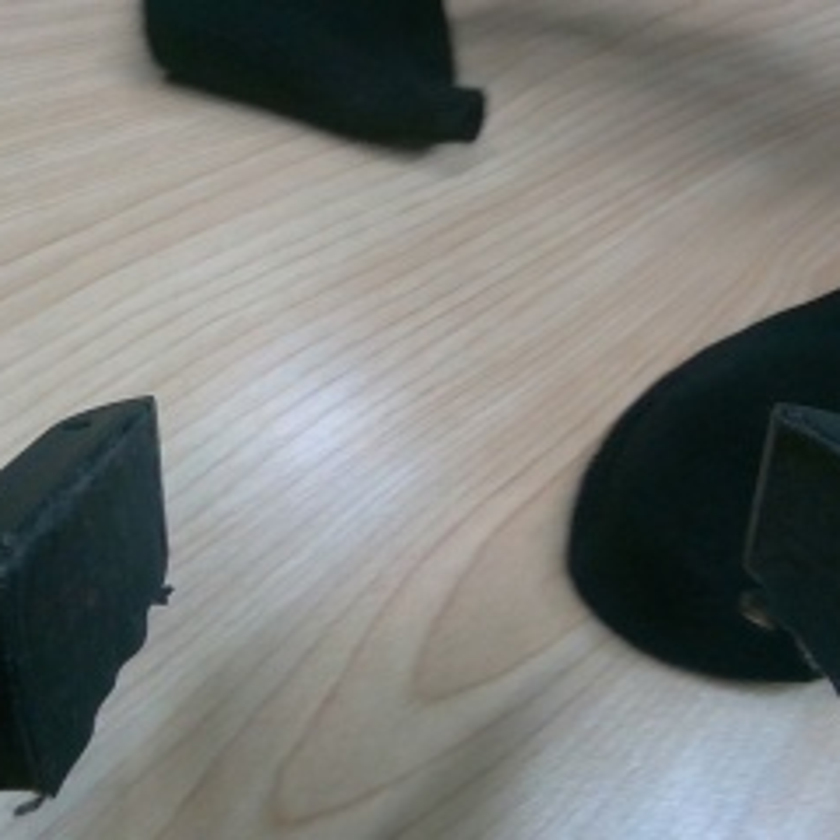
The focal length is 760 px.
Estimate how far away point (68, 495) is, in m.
0.073
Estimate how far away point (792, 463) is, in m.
0.089
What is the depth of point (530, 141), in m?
0.227
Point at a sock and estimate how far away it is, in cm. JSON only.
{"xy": [344, 61], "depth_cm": 20.1}
